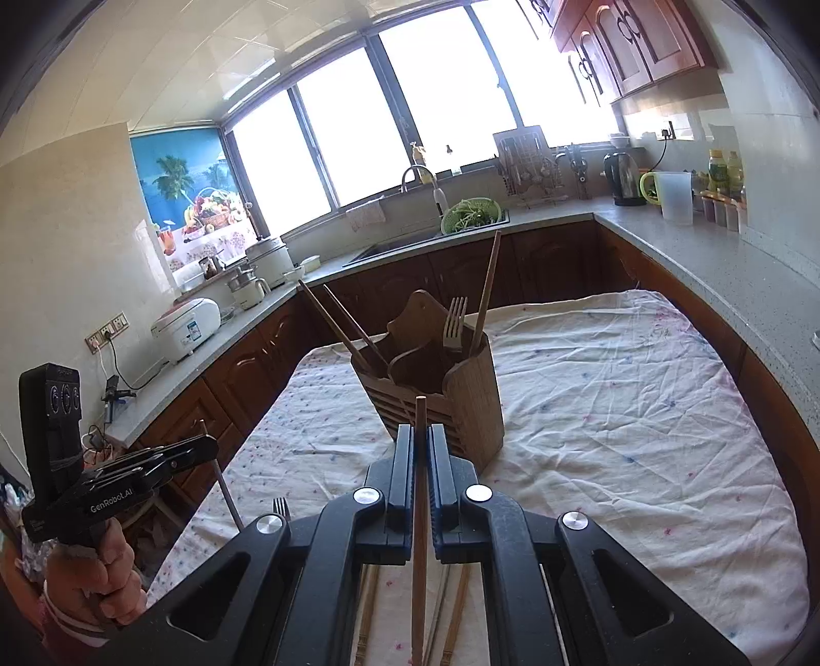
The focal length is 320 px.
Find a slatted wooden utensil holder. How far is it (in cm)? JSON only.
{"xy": [462, 396], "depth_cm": 27.6}
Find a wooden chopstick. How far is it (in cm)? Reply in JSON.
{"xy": [479, 331], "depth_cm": 28.3}
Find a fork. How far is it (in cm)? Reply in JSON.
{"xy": [454, 325], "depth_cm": 29.6}
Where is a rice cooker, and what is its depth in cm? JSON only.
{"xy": [192, 322], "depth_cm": 113.5}
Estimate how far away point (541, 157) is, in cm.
122.7
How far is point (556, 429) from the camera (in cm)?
33.5
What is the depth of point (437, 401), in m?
0.281
